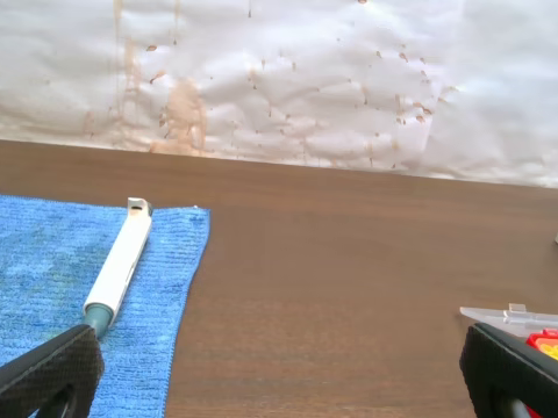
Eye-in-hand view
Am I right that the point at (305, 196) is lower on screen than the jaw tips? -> no
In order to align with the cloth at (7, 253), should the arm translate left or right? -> left
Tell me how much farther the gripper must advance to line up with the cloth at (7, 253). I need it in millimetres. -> 217 mm
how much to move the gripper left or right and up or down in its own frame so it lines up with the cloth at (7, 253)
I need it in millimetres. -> left by 271 mm / down by 124 mm
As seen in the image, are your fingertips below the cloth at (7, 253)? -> yes
